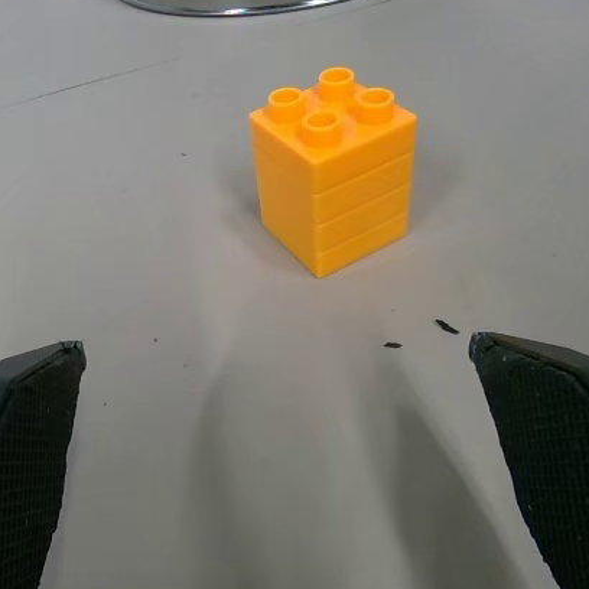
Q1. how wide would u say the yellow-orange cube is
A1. 42 mm.

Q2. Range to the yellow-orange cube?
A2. 138 mm.

